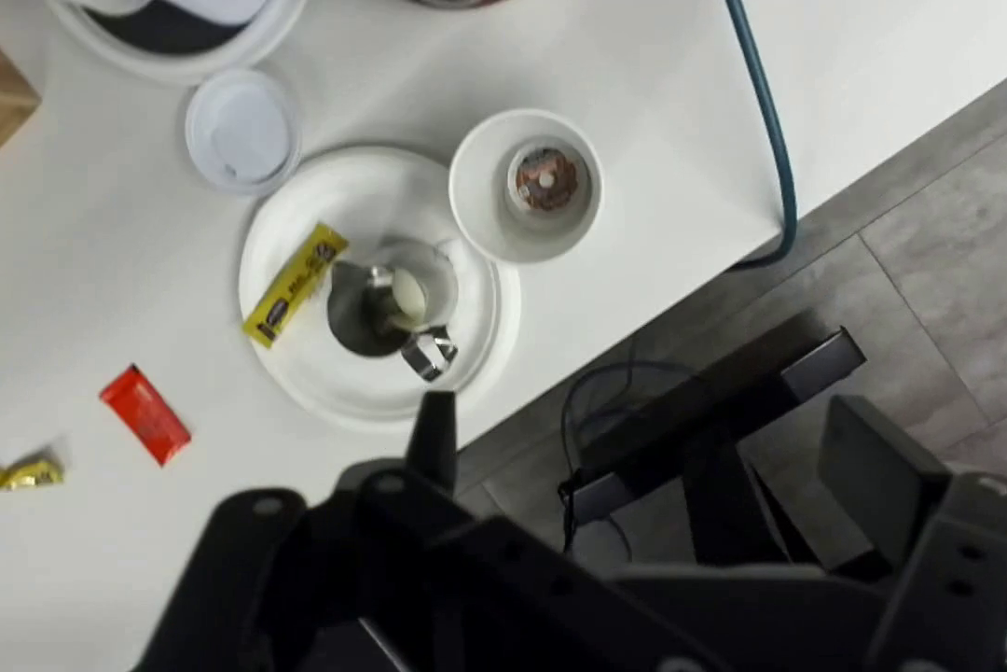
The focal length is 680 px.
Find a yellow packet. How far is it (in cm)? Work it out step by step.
Pixel: (296, 286)
Edges: (251, 338), (335, 231)
Size in the image = √((335 - 251)² + (338 - 231)²) = 136 px
Real size ≈ 11.0 cm
Depth = focal length · real size / size in the image = 680 · 11.0 / 136 = 55.0 cm
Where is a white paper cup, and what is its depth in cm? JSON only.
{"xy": [520, 237], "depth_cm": 43.0}
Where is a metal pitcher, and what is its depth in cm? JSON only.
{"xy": [365, 317], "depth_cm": 46.1}
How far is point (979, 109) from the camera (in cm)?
118.4
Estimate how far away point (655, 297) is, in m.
0.513
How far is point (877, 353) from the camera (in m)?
1.296
